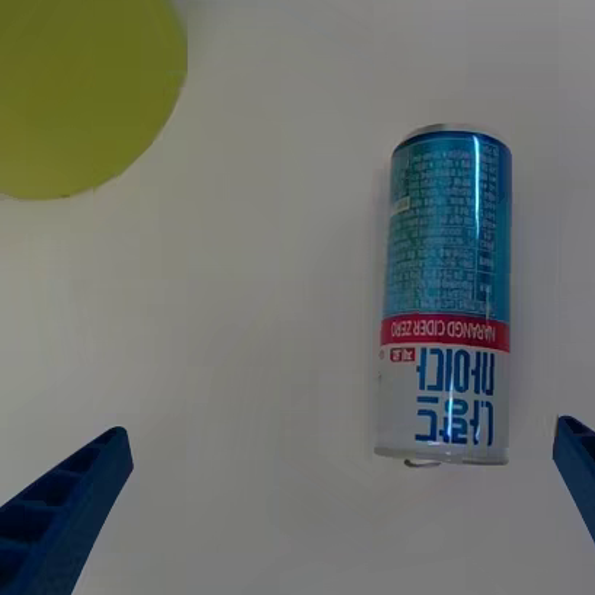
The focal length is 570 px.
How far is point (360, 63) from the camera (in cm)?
30.5
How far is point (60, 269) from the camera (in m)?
0.313
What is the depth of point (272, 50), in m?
0.319
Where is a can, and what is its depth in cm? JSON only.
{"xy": [444, 310], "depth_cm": 21.3}
